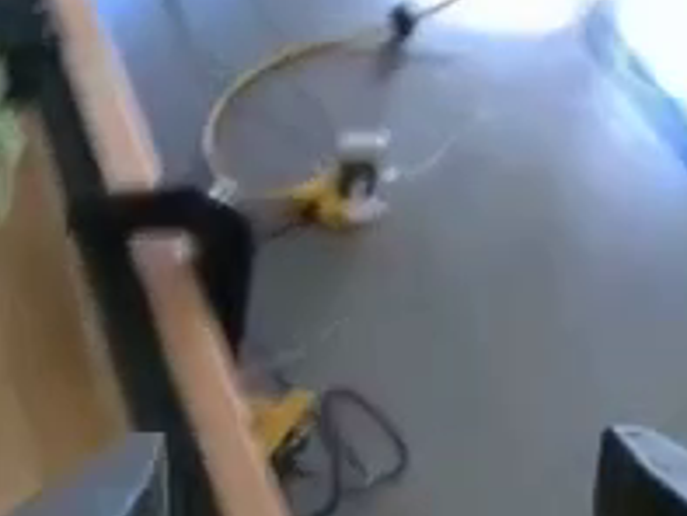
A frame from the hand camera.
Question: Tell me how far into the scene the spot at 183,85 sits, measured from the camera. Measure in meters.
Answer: About 2.000 meters

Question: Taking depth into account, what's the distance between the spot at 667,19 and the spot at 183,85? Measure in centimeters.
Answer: About 112.1 centimeters

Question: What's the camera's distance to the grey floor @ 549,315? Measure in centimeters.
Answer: About 178.5 centimeters

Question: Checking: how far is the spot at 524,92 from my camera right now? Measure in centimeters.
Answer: About 219.1 centimeters

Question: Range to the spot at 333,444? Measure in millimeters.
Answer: About 1527 millimeters

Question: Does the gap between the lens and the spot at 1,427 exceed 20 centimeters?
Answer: Yes

